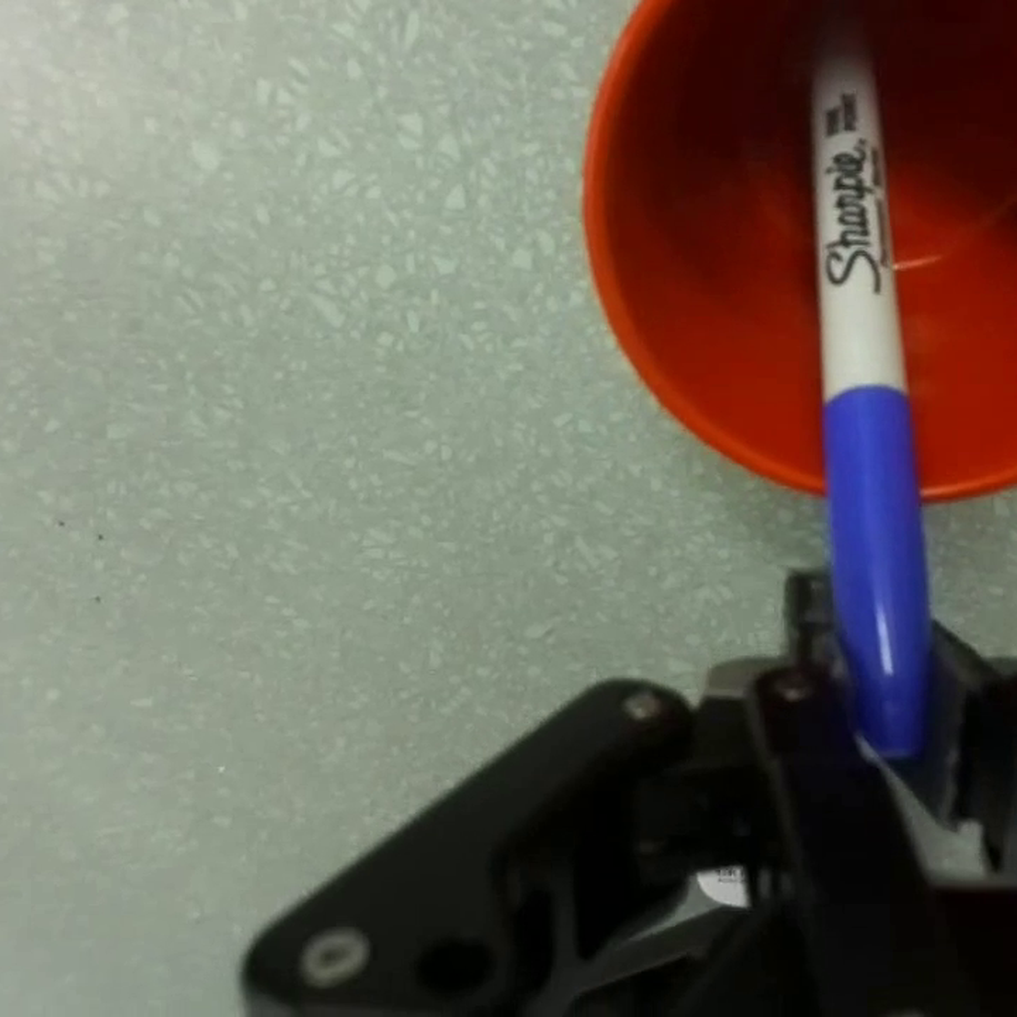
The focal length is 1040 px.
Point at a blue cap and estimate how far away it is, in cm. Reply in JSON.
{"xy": [880, 565], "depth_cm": 15.0}
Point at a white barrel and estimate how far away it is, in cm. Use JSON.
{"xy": [855, 254], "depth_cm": 16.8}
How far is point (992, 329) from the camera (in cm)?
18.7
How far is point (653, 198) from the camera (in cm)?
15.4
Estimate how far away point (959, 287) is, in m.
0.200
